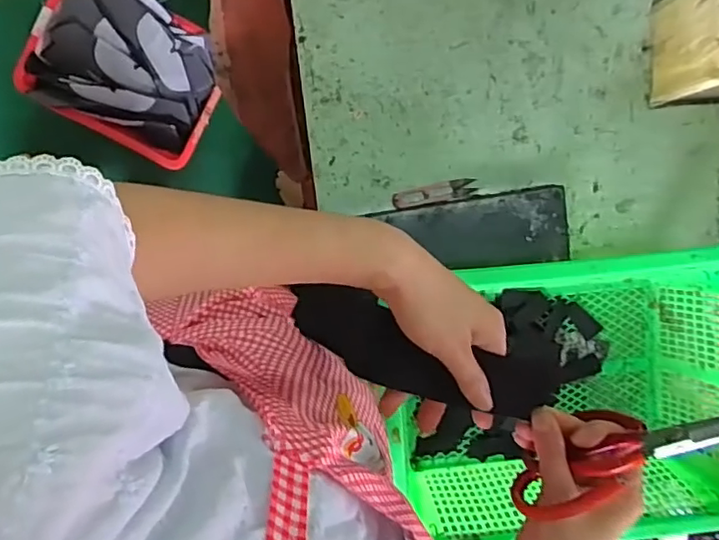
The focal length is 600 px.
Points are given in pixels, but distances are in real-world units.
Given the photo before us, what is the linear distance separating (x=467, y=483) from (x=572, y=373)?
187 millimetres

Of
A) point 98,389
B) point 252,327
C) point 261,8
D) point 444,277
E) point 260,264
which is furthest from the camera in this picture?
point 261,8

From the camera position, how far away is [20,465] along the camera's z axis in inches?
5.56

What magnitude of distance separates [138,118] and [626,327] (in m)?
1.070

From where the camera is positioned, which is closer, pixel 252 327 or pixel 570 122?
pixel 252 327

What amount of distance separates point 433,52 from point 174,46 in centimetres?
78.0

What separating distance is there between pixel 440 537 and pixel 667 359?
35.3 centimetres

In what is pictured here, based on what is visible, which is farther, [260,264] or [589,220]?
[589,220]

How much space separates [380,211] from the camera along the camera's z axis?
72.6 centimetres

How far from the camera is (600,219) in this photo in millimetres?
777

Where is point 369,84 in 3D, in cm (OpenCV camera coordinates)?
(1.0, -21.9, 71.3)

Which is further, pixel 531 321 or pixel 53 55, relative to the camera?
pixel 53 55

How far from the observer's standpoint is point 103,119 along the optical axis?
4.240 feet

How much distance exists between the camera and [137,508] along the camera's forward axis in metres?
0.173

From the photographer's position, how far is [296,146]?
708 millimetres

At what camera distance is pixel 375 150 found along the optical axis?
0.719 m

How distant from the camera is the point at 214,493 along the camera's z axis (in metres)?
0.214

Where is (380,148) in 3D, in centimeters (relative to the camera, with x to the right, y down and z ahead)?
(2.3, -14.5, 72.0)

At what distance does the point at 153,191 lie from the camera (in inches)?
12.48

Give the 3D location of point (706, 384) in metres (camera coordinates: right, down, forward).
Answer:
(0.395, 0.131, 0.715)

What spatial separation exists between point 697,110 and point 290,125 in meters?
0.504

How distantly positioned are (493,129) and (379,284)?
0.450 m

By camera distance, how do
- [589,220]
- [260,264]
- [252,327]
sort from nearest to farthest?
[260,264] → [252,327] → [589,220]
